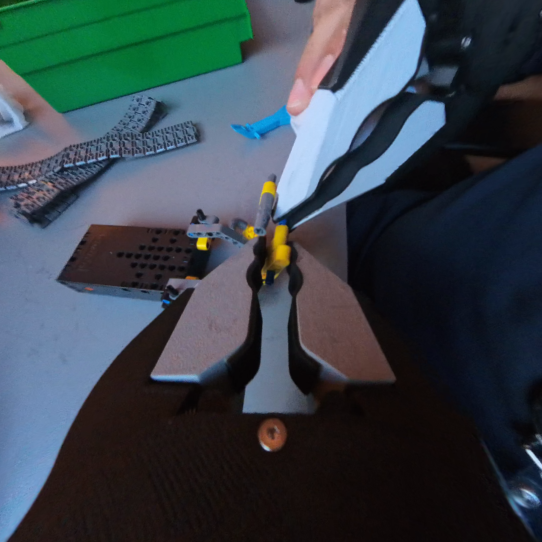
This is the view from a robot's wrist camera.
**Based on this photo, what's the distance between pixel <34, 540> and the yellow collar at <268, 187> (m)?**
~0.139 m.

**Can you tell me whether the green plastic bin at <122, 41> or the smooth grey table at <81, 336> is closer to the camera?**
The smooth grey table.

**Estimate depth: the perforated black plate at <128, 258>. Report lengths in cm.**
~19.2 cm.

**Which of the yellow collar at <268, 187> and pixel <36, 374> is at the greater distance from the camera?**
Pixel <36, 374>.

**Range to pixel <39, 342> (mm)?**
~202 mm.

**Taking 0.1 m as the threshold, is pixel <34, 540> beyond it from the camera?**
No.

